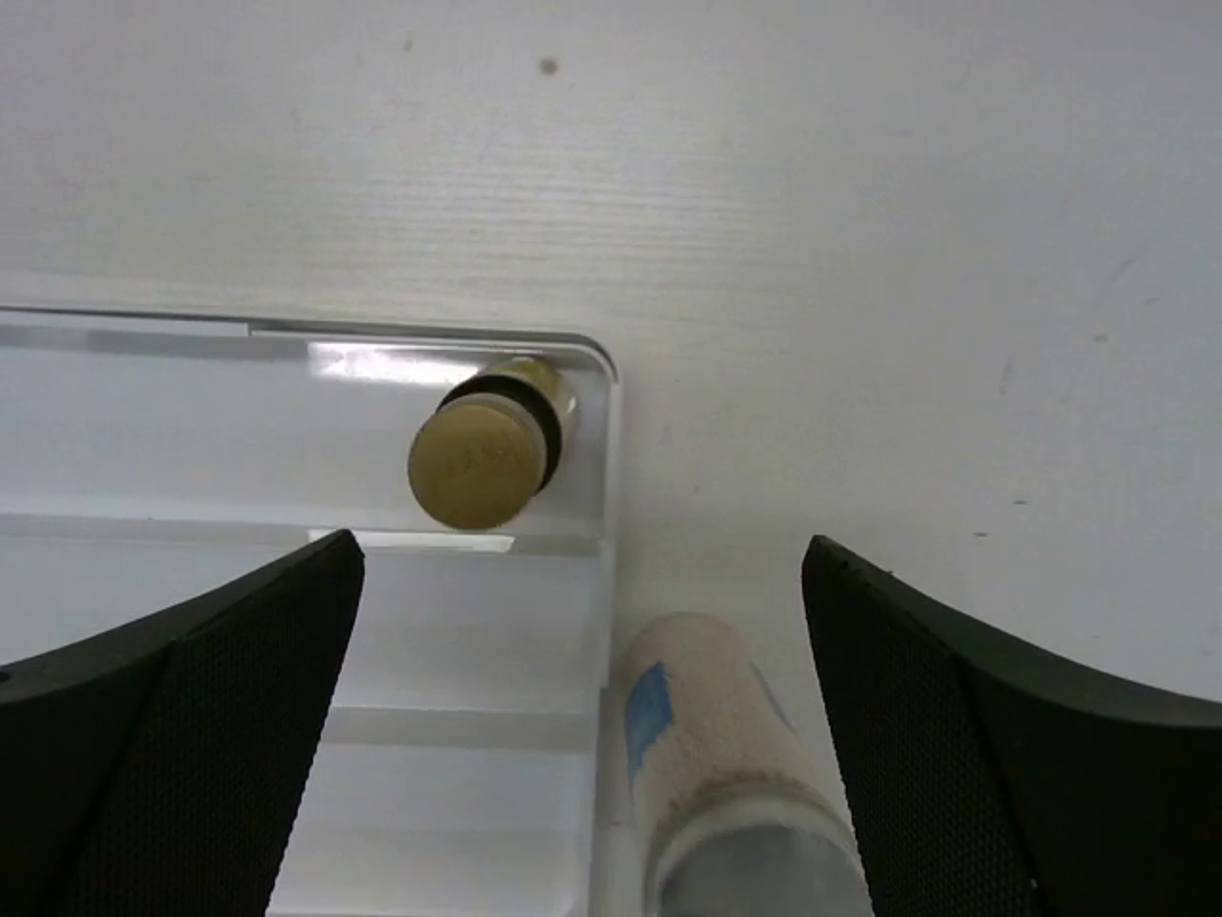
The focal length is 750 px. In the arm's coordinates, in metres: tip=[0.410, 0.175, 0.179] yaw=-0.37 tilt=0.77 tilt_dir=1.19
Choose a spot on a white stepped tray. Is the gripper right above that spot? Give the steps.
White stepped tray: pixel (180, 449)
Spot straight below the gripper: (590, 464)
Offset right in the image ~ -0.168 m
Offset up in the image ~ 0.005 m
Image right, in the arm's axes = (cos(yaw), sin(yaw)) = (cos(-0.37), sin(-0.37)) = (0.932, -0.362)
Image up, in the arm's axes = (-sin(yaw), cos(yaw)) = (0.362, 0.932)
Move = offset right * image right + offset up * image up = -0.168 * (0.932, -0.362) + 0.005 * (0.362, 0.932) = (-0.155, 0.065) m
Target = tip + move = (0.410, 0.175) + (-0.155, 0.065) = (0.255, 0.240) m
Distance to move = sqrt((-0.155)**2 + 0.065**2) = 0.168 m
Lined up (within 0.02 m)? 0.168 >= 0.02, so no
